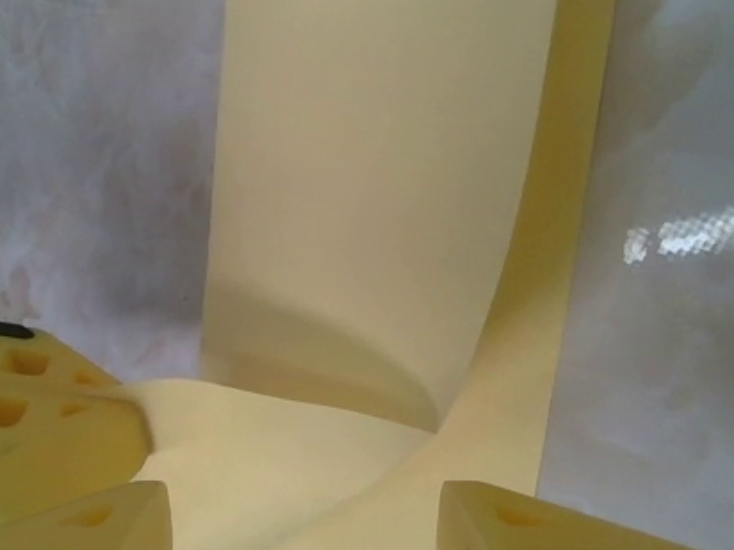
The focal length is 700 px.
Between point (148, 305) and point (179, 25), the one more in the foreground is point (179, 25).
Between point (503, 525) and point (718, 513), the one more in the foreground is point (503, 525).
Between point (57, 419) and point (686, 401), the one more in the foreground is point (686, 401).
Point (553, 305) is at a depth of 12.9 centimetres.
